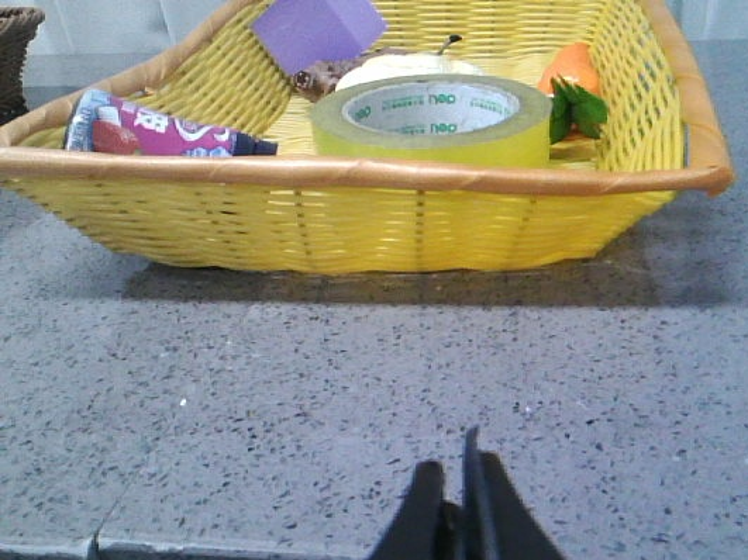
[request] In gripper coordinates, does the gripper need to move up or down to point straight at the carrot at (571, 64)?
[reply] In gripper coordinates, the vertical direction toward the carrot at (571, 64) is up.
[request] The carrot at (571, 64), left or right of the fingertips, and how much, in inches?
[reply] Laterally, the carrot at (571, 64) lies away from the gripper tips by 2.8 in to the right.
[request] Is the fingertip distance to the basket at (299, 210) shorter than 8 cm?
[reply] no
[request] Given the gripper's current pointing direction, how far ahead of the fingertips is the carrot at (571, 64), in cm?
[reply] Only counting the approach direction, the carrot at (571, 64) is forward of the fingertip plane by 35.9 cm.
